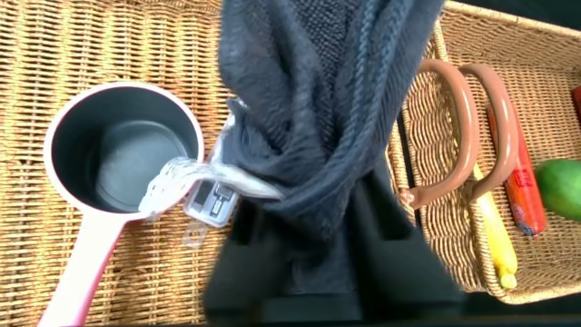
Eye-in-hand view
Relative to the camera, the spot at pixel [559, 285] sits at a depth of 264 millimetres.
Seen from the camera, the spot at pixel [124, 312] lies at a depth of 207 millimetres.
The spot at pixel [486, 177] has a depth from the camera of 226 millimetres.
